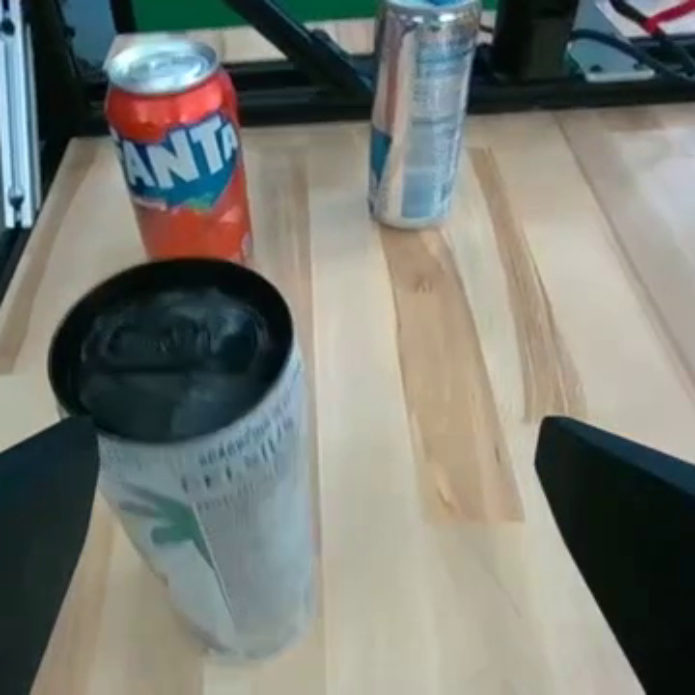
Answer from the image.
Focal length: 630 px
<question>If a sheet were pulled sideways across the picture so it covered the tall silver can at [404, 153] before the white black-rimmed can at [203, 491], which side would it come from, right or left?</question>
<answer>Right.</answer>
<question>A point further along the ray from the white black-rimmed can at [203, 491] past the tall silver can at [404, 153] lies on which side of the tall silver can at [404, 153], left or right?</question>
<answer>Right.</answer>
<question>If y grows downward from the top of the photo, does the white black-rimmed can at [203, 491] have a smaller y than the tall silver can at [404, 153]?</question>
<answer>No.</answer>
